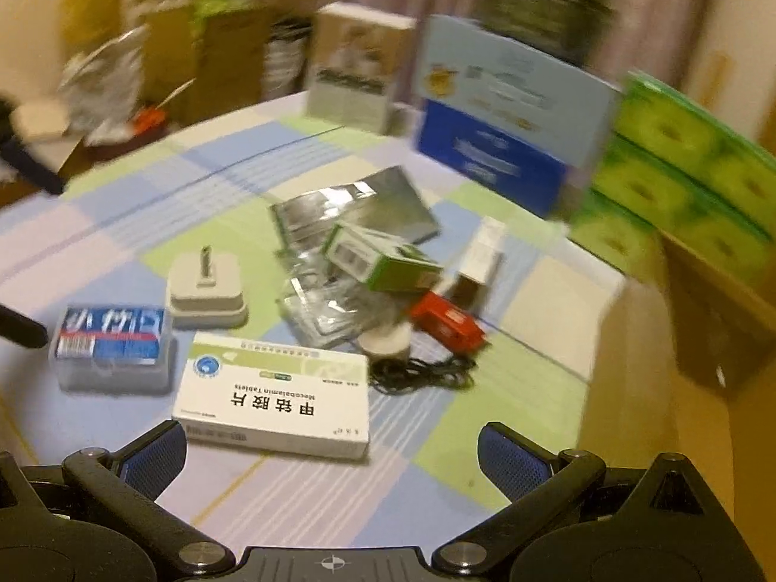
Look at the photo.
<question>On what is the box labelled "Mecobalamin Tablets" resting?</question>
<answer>A checked tablecloth.</answer>
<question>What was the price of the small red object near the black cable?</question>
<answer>The photo cannot show that.</answer>
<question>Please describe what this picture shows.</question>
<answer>A gripper is positioned over a table with a checked pastel cloth, on which lie a white medicine box, a small clear plastic case, a white plug, a black cable and other small items, with larger boxes standing behind and to the right.</answer>
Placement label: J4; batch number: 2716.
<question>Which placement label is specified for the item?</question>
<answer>The specified placement label is J4.</answer>
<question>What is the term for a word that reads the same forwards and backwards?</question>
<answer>A palindrome.</answer>
